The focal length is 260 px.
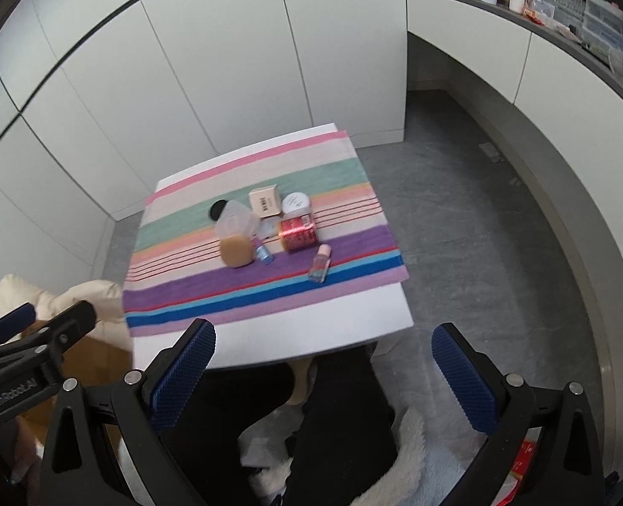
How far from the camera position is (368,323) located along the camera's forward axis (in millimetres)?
388

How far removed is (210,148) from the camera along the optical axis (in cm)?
108.5

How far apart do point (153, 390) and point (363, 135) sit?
50.29 inches

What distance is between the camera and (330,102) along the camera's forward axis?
3.190 feet

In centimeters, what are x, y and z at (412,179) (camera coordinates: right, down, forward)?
(44.9, -32.9, 107.0)

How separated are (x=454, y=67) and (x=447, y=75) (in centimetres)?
13.4

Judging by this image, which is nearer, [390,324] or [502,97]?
[390,324]

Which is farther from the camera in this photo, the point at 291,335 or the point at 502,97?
the point at 502,97

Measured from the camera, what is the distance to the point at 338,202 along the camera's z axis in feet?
1.662

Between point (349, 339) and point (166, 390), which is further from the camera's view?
point (349, 339)

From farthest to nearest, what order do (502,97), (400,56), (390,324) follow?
(502,97) > (400,56) > (390,324)

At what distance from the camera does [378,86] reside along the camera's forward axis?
0.913 meters

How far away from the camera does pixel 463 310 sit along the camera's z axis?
77.3 cm

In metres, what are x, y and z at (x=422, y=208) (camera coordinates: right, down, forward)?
(0.456, -0.185, 0.992)

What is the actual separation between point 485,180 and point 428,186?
31.2 centimetres

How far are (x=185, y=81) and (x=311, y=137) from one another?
63.7 centimetres

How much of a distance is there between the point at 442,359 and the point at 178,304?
1.612 feet

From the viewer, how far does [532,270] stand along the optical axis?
0.763m

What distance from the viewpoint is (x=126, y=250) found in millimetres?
1209

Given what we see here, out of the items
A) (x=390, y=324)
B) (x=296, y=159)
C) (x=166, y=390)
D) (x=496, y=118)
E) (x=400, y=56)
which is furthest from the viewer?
(x=496, y=118)

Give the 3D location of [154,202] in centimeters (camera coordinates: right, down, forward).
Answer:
(-44.5, -13.9, 63.0)

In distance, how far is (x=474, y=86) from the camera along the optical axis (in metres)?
1.093

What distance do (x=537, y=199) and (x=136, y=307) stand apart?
5.182 feet
